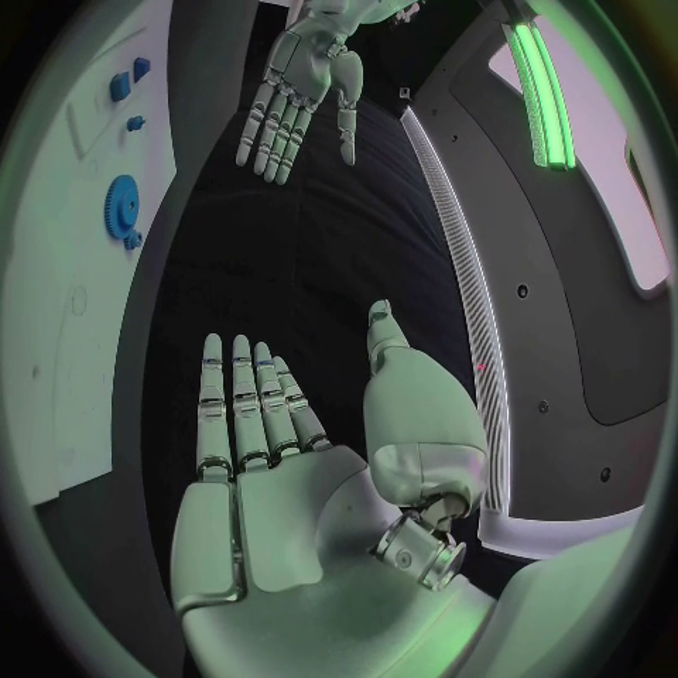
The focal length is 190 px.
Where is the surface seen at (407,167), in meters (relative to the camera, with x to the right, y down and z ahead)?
(0.690, -1.293, 1.445)

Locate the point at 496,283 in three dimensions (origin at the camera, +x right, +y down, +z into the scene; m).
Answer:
(1.171, -0.320, 1.060)

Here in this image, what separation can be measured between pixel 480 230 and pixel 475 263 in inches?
9.18

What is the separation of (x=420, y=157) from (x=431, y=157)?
7.28 inches

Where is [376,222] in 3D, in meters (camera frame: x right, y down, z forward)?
(0.235, -0.519, 0.976)

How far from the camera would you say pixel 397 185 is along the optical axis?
4.056ft

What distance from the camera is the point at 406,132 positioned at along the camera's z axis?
181.3cm

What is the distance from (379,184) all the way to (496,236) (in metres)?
0.929

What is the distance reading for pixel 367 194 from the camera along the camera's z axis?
3.346ft

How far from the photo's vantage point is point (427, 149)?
1.579 metres

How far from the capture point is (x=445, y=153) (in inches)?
53.83

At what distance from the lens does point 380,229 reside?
0.976 meters

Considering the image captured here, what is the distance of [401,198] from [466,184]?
70.4cm

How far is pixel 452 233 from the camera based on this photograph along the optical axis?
1352mm

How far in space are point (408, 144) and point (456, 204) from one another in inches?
38.62

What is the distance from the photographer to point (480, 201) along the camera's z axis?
3.653 feet

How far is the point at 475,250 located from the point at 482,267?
0.132m

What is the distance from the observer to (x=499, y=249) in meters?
1.021
